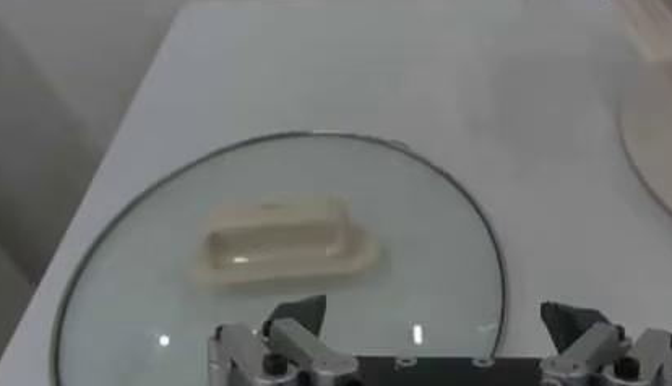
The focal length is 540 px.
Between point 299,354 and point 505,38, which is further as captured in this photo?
point 505,38

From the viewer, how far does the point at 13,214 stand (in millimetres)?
916

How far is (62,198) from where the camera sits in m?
0.89

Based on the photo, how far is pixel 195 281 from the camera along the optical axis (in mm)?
334

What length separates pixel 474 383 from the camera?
0.489ft

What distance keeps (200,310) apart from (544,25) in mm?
447

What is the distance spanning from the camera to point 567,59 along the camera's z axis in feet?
1.66

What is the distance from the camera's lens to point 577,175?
0.40 meters

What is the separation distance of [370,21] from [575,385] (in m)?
0.50

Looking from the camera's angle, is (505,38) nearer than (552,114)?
No

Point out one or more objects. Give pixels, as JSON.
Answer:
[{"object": "round glass lid", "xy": [176, 326]}]

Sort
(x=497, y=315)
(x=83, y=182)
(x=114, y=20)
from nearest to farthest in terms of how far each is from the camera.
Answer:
1. (x=497, y=315)
2. (x=114, y=20)
3. (x=83, y=182)

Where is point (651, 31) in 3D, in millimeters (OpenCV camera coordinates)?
(195, -100, 304)

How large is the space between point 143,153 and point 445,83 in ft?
0.90

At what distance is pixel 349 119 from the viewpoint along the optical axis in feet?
1.55

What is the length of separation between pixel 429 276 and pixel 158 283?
178 mm

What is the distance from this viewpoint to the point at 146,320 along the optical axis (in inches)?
13.82

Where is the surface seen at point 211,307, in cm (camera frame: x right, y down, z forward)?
(-7.7, 7.2, 35.1)
